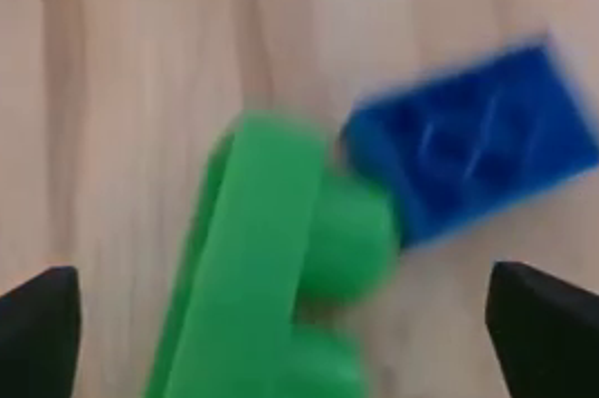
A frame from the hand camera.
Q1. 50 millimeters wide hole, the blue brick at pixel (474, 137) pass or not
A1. yep

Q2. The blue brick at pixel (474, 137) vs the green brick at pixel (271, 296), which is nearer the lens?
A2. green brick

